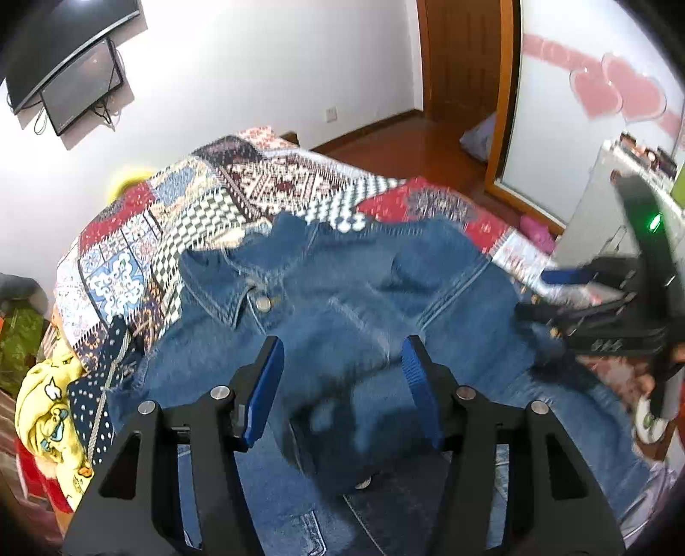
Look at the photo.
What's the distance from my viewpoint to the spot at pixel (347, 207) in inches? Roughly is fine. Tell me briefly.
16 inches or so.
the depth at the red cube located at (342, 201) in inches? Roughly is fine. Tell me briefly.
I'd need a view that shows the red cube, and this one doesn't.
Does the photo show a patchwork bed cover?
Yes
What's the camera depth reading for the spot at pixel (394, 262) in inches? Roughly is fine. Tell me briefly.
Looks like 11 inches.
